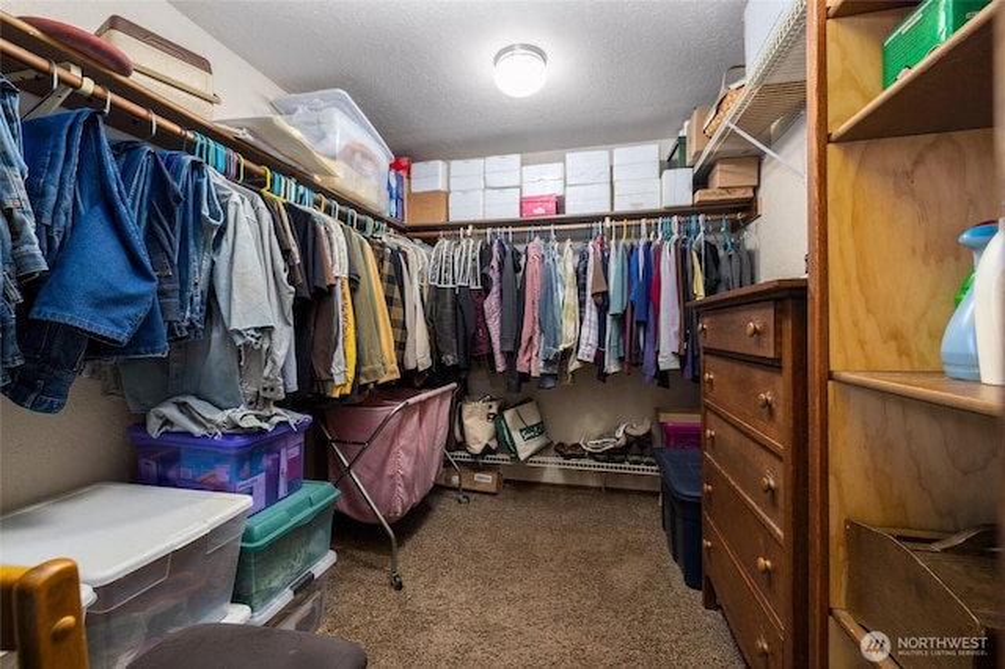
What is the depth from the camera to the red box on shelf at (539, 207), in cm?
241.0
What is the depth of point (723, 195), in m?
2.098
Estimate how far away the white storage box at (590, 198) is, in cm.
235.9
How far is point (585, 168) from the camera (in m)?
2.365
